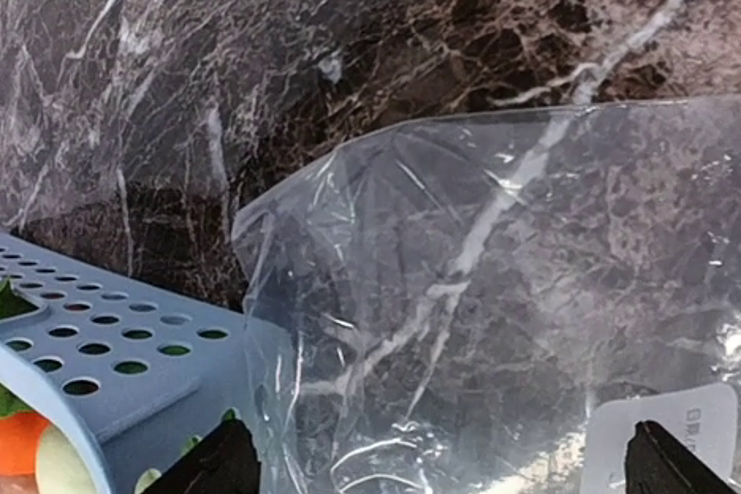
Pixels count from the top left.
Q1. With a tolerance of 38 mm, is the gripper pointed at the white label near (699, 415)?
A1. no

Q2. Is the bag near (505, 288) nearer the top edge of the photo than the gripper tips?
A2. yes

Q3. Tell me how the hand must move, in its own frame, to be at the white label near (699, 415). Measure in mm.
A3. right: 67 mm, then down: 21 mm, then forward: 21 mm

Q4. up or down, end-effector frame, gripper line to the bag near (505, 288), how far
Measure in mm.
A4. up: 4 mm

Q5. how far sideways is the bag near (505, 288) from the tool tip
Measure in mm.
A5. right: 16 mm

